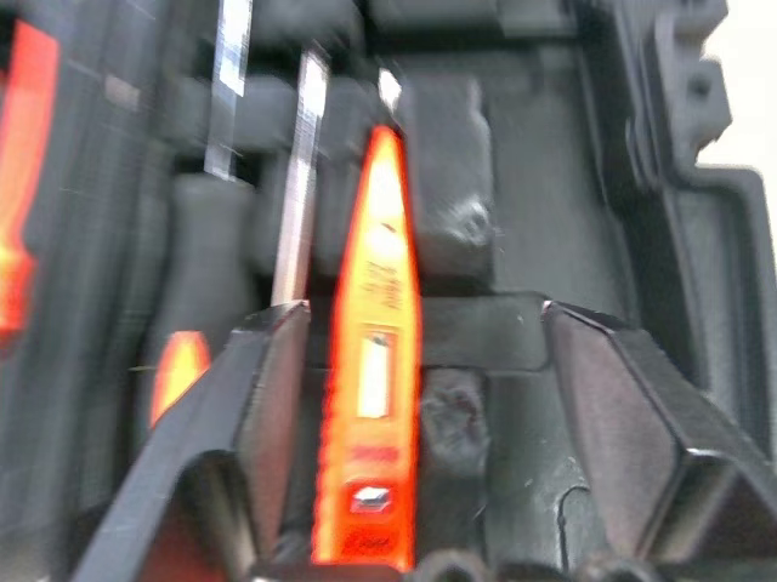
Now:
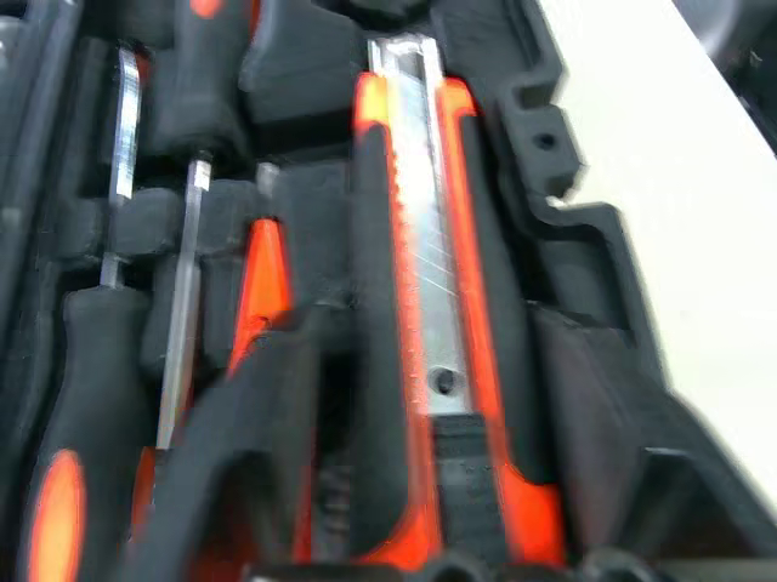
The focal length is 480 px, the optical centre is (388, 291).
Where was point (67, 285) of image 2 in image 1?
[175, 167]
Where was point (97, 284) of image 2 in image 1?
[201, 171]
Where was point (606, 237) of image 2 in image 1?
[745, 200]
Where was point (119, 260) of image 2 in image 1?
[231, 151]
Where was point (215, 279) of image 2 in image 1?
[330, 184]
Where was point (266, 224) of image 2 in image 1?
[386, 134]
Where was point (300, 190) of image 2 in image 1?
[425, 103]
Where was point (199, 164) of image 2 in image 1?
[315, 57]
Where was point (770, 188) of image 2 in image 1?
out of view
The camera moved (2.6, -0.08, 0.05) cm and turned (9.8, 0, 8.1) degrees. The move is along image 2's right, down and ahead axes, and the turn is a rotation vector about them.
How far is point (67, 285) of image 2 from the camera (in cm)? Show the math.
Match in image 1: (175, 167)
Lens distortion: small
With the camera's turn undone = (175, 167) rotated by (-9.8, 0, -8.1) degrees = (171, 282)
Parallax in x = 171 − 67 = 104 px
Pixels from centre = 171 − 388 = -217 px
Depth = (focal length × move right − pixels from centre × move ahead) / parallax = (480 × 2.6 − (-217) × 0.05) / 104 = (1248 − (-10.85)) / 104 = 1258.85 / 104 = 12.1 cm
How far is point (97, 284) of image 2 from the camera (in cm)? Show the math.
Match in image 1: (201, 171)
Lens distortion: small
With the camera's turn undone = (201, 171) rotated by (-9.8, 0, -8.1) degrees = (196, 282)
Parallax in x = 196 − 97 = 99 px
Pixels from centre = 196 − 388 = -192 px
Depth = (focal length × move right − pixels from centre × move ahead) / parallax = (480 × 2.6 − (-192) × 0.05) / 99 = (1248 − (-9.6)) / 99 = 1257.6 / 99 = 12.7 cm
